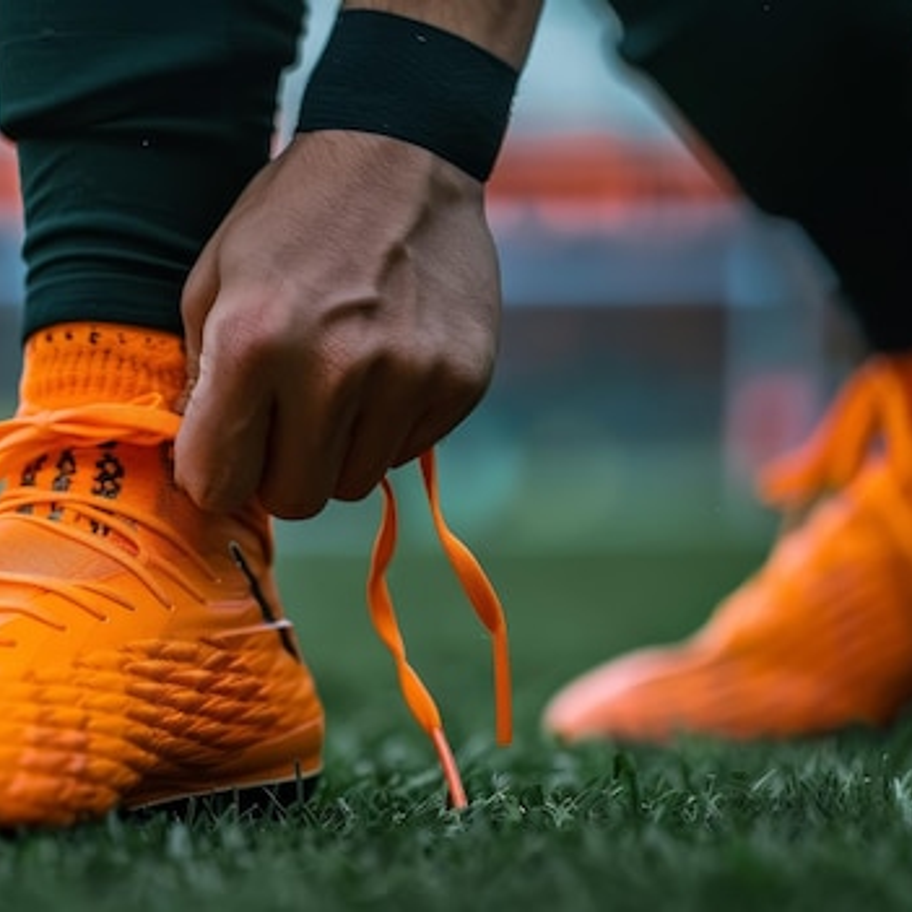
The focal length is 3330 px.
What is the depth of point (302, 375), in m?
1.324
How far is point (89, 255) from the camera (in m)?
1.456
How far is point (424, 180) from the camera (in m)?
1.365
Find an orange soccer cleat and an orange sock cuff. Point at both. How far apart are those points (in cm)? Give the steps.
Orange soccer cleat: pixel (35, 643), depth ≈ 136.6 cm
Orange sock cuff: pixel (100, 365), depth ≈ 144.9 cm
Gap in the image plane ≈ 11.9 cm
Depth gap = 144.9 - 136.6 = 8.3 cm
Distance = √(gap in the image plane² + depth gap²) = √(11.9² + 8.3²) = 14.5 cm
